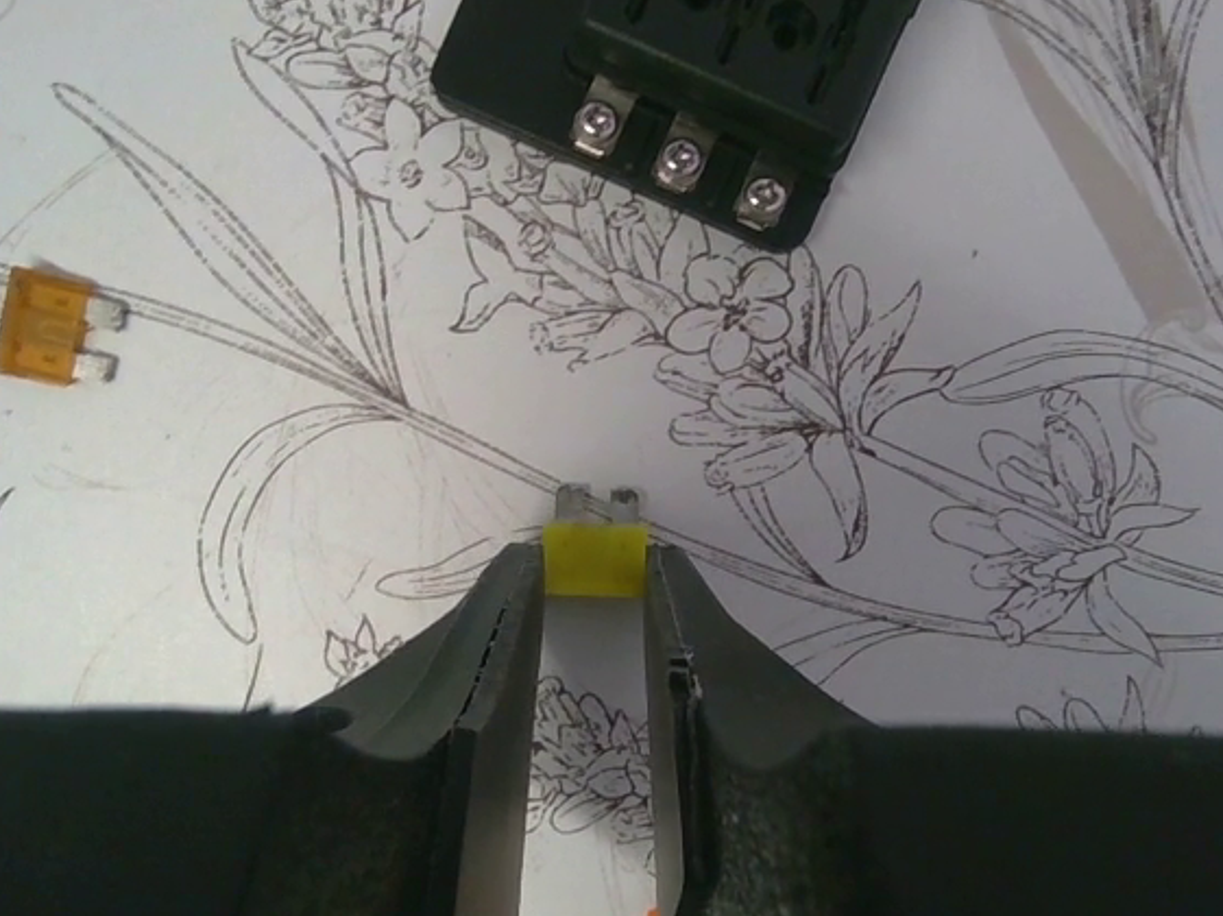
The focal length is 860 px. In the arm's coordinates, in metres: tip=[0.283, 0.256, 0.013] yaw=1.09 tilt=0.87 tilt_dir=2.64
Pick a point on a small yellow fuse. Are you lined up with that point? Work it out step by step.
Small yellow fuse: at (598, 557)
Going straight down, the gripper lands at: (569, 566)
Offset right in the image ≈ 0.004 m
Offset up in the image ≈ 0.002 m
Image right, in the arm's axes = (cos(yaw), sin(yaw)) = (cos(1.09), sin(1.09)) = (0.462, 0.887)
Image up, in the arm's axes = (-sin(yaw), cos(yaw)) = (-0.887, 0.462)
Move = offset right · image right + offset up · image up = 0.004 · (0.462, 0.887) + 0.002 · (-0.887, 0.462) = (0.000, 0.004) m
Target = tip + move = (0.283, 0.256) + (0.000, 0.004) = (0.283, 0.260) m
Distance to move = √(0.000² + 0.004²) = 0.004 m
Lined up (within 0.02 m)? 0.004 < 0.02, so yes
